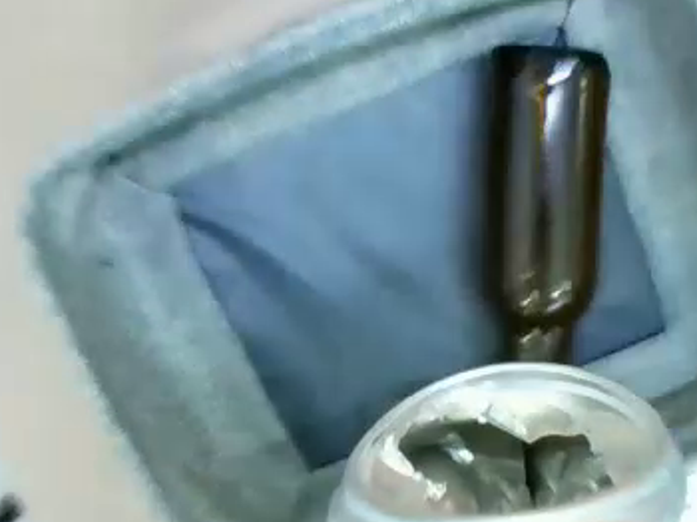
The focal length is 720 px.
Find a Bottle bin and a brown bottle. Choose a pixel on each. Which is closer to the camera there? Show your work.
Bottle bin: pixel (116, 291), depth ≈ 32.2 cm
Brown bottle: pixel (550, 182), depth ≈ 28.5 cm
Comparison: 28.5 < 32.2
Closer: brown bottle
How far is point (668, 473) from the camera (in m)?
0.097
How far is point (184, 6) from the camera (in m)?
0.320
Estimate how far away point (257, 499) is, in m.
0.353
